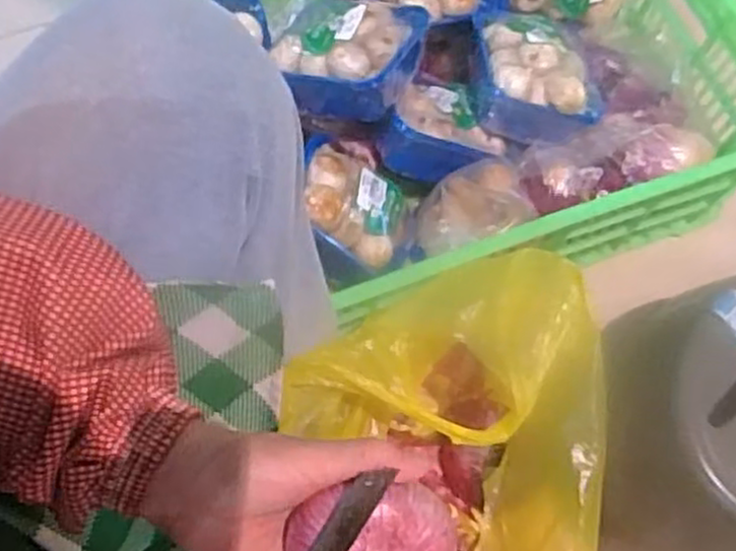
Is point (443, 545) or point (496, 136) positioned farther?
point (496, 136)

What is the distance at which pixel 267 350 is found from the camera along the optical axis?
0.420 metres

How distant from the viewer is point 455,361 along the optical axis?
787 mm

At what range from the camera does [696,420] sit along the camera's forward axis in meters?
0.590

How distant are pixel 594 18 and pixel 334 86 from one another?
0.316m

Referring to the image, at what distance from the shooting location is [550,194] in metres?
0.797

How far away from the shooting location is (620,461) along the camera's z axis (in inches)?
24.29

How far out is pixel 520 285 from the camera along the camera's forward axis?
614 millimetres

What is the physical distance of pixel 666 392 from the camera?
1.978ft

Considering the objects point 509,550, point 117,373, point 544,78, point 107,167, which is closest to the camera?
point 117,373

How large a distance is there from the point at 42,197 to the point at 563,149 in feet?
1.848

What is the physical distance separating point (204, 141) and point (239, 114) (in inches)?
0.90

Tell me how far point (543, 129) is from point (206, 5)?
47.9 cm

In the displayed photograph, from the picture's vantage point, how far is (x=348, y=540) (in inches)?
13.42

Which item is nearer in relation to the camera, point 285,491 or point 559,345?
point 285,491

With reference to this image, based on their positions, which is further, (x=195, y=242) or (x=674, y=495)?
(x=674, y=495)

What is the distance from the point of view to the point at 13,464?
0.314 meters

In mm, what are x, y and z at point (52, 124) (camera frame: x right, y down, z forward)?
(-155, -74, 358)

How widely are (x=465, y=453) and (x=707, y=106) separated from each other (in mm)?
449

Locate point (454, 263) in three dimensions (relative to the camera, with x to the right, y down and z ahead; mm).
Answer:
(70, -9, 646)

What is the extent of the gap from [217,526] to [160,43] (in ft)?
0.767

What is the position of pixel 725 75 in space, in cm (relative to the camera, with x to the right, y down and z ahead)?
(36.4, -20.2, 83.9)

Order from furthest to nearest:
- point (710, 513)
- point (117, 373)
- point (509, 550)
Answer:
point (509, 550) → point (710, 513) → point (117, 373)
